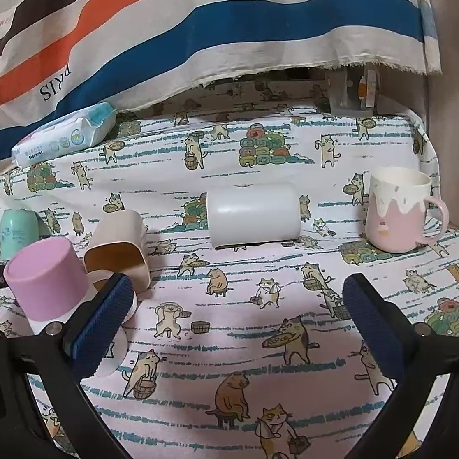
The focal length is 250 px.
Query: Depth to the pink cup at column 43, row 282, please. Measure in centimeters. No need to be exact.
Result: 12 cm.
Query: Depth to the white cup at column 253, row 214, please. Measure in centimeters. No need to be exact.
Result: 29 cm.
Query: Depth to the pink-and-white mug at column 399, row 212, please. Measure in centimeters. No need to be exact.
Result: 24 cm.
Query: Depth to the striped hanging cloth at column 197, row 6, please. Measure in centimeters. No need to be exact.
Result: 26 cm.
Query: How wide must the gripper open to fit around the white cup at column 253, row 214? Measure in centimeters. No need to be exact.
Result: 7 cm.
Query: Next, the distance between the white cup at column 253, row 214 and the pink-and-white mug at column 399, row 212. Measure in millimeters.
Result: 171 mm.
